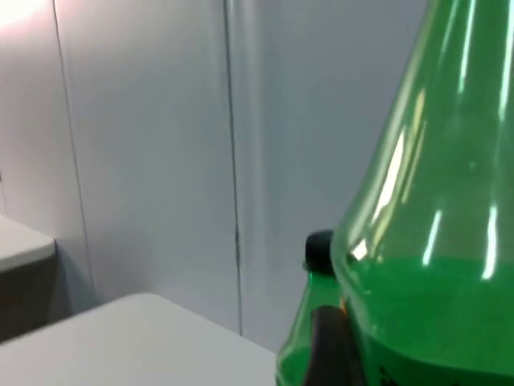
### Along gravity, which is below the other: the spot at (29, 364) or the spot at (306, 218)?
spot at (29, 364)

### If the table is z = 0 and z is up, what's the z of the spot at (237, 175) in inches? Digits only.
8.8

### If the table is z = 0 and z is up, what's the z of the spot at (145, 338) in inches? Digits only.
0.0

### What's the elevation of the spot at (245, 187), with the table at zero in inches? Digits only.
8.3

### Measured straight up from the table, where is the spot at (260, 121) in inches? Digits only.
11.3

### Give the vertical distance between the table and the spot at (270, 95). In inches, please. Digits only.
12.3

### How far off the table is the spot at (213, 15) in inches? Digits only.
15.5

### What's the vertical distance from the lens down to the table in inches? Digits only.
13.8

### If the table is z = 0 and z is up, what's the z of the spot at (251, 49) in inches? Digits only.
14.1

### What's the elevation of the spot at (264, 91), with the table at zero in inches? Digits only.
12.5

